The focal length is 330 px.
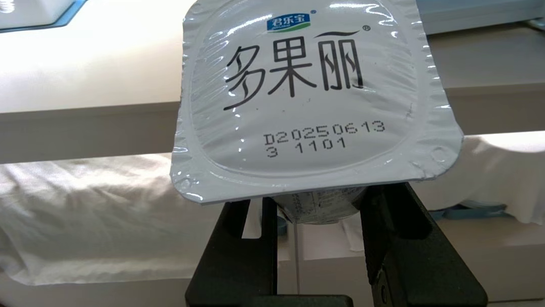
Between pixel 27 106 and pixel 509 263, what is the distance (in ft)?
3.674

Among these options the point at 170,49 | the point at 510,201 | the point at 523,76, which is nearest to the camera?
the point at 523,76

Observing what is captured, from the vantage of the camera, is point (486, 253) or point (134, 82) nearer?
point (134, 82)

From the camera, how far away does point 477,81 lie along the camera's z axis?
0.457 metres

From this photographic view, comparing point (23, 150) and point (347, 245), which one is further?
point (347, 245)

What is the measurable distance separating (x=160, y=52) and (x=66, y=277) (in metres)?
0.633

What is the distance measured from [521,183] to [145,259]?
91.3 cm

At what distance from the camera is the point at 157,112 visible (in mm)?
477

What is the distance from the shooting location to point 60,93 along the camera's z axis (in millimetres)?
498

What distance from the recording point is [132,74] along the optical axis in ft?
1.721

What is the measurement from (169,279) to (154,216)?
169 mm

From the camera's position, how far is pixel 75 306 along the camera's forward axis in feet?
3.158

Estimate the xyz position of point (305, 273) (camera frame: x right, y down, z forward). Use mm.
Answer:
(87, 315, 862)

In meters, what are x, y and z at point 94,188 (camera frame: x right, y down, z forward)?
(-0.419, 0.083, 0.799)

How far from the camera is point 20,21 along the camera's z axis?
681 millimetres

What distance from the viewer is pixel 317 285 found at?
91.2 cm

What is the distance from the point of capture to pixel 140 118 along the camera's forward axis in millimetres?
483

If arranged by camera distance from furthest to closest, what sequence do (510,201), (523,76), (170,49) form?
(510,201), (170,49), (523,76)

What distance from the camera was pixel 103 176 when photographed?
0.811 metres

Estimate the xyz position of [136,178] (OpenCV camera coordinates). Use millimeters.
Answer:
(-322, 60, 799)

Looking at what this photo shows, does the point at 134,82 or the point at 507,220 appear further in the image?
the point at 507,220

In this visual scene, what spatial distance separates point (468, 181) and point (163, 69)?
0.696 m

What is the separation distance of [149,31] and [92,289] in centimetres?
66.8
